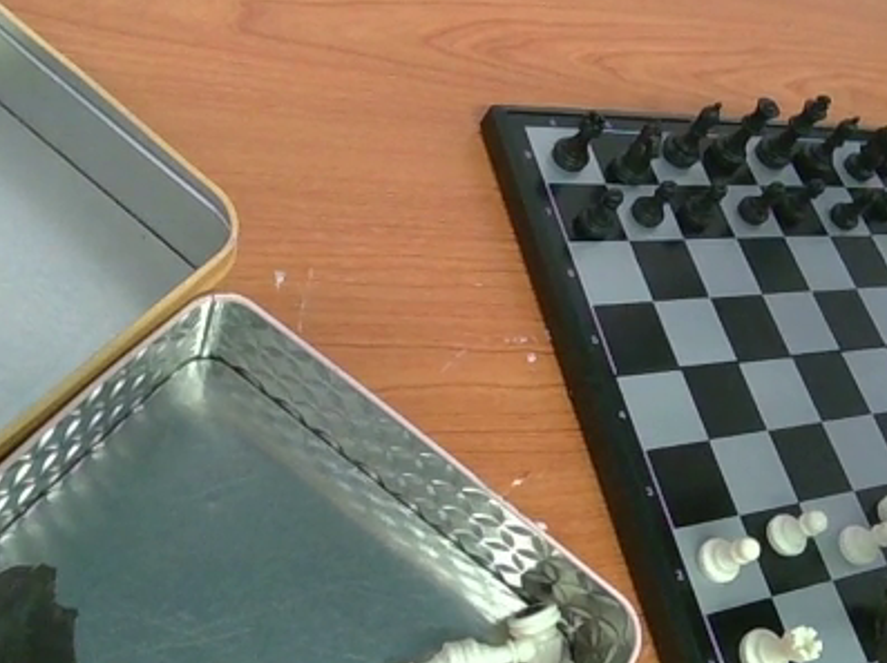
How far from the tips of my gripper is the metal tray at pixel x=258, y=539?
A) 20.2 cm B) 51.4 cm C) 32.2 cm
=> A
Q: lateral offset of the board at pixel x=738, y=353 from the end effector's fingertips.
A) left: 11.4 cm B) right: 11.4 cm
=> B
Distance the end effector must still advance to come level with the board at pixel x=738, y=353?
A) 26.8 cm B) 94.3 cm C) 14.3 cm D) 50.2 cm
=> A
